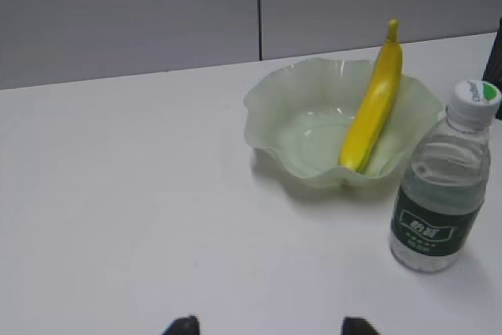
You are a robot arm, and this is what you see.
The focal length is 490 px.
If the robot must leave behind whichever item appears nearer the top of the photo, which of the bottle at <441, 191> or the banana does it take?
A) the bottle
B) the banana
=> A)
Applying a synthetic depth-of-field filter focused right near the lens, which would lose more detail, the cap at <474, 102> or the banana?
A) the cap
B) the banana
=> B)
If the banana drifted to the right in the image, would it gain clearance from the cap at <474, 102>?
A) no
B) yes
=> A)
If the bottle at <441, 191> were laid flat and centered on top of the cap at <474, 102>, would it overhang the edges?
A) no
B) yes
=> B)
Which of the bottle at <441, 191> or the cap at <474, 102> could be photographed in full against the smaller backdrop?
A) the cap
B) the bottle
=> A)
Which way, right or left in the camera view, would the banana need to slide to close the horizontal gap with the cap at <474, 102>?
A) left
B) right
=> B)
